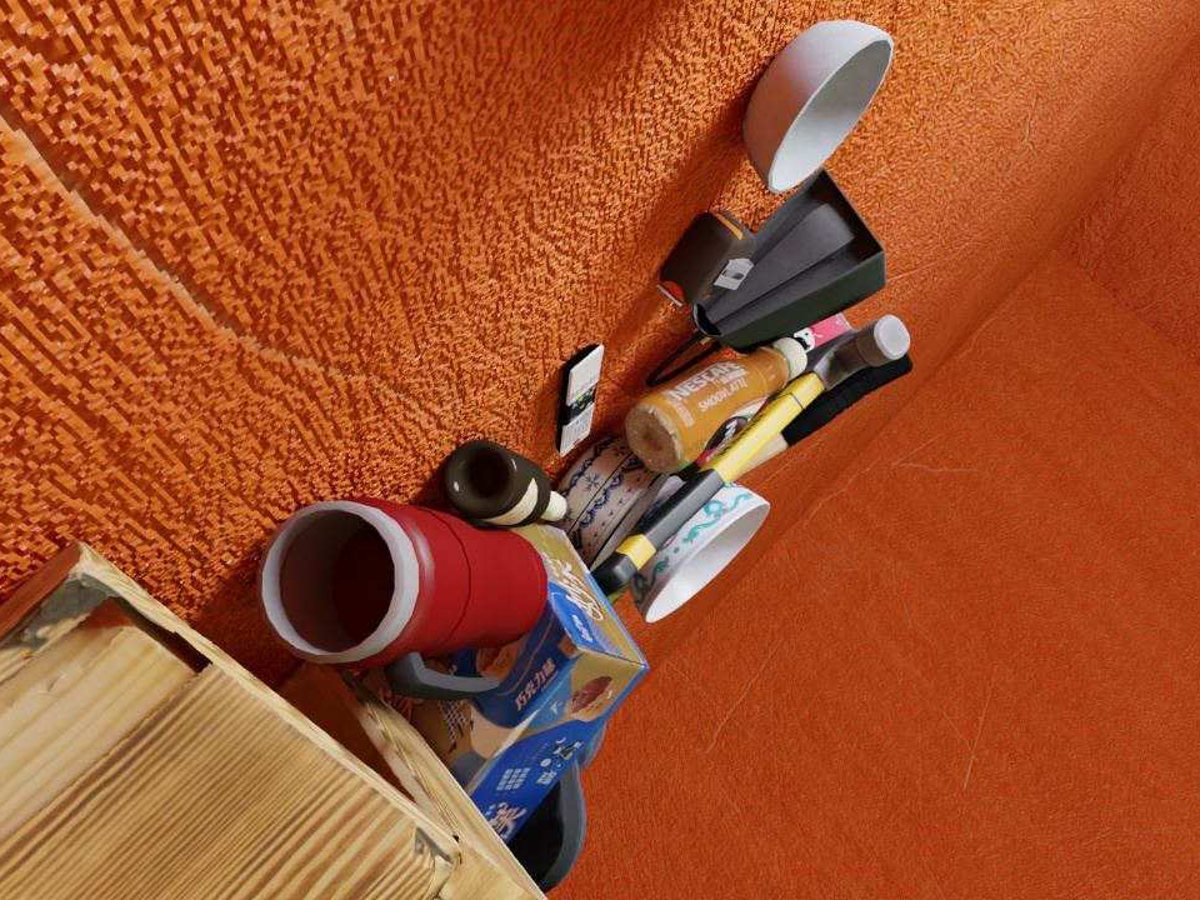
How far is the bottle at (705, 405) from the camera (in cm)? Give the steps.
Edges: (629, 448), (807, 357)
Actual size across the view ≈ 15.2 cm
Size in pixels = √((807 − 629)² + (448 − 357)²) = 200 px
Focal length ≈ 1150 px
Distance from the camera = focal length × actual size ÷ size in pixels = 1150 × 15.2 ÷ 200 = 87.4 cm
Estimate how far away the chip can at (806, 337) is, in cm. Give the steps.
Edges: (816, 323), (706, 462)
Actual size across the view ≈ 16.7 cm
Size in pixels = √((816 − 706)² + (462 − 323)²) = 177 px
Distance from the camera = focal length × actual size ÷ size in pixels = 1150 × 16.7 ÷ 177 = 108.5 cm
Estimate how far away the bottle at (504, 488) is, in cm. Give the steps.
Edges: (444, 462), (563, 518)
Actual size across the view ≈ 8.6 cm
Size in pixels = √((563 − 444)² + (518 − 462)²) = 132 px
Distance from the camera = focal length × actual size ÷ size in pixels = 1150 × 8.6 ÷ 132 = 74.9 cm
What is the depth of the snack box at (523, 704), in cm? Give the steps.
Edges: (589, 570), (438, 754)
Actual size across the view ≈ 16.4 cm
Size in pixels = √((589 − 438)² + (754 − 570)²) = 238 px
Distance from the camera = focal length × actual size ÷ size in pixels = 1150 × 16.4 ÷ 238 = 79.2 cm
